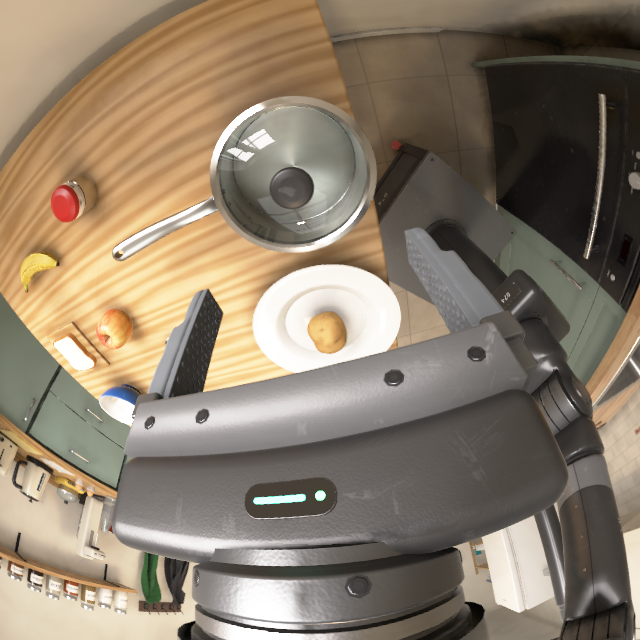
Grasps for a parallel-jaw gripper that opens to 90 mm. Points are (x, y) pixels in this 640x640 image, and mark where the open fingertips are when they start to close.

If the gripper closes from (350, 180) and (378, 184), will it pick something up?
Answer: Yes

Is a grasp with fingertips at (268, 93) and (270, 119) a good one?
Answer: Yes

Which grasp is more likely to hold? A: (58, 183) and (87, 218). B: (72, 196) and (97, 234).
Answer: A

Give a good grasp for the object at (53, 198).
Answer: [[65, 175], [83, 220]]

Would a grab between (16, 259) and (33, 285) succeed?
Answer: No

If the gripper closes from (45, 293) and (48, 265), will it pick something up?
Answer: No

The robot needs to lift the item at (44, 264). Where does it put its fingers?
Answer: [[27, 250], [42, 273]]

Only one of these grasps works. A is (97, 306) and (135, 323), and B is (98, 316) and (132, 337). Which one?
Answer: B

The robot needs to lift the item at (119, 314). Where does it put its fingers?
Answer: [[97, 315], [132, 340]]

